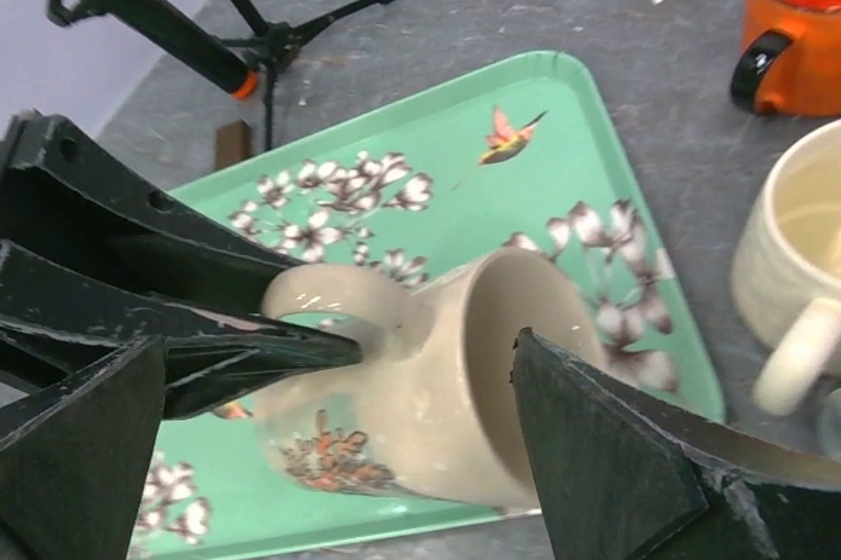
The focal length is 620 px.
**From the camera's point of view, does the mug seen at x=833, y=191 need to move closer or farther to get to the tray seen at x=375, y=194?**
farther

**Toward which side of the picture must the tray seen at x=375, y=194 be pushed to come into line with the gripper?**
left

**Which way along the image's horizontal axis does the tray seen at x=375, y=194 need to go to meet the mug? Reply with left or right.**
right

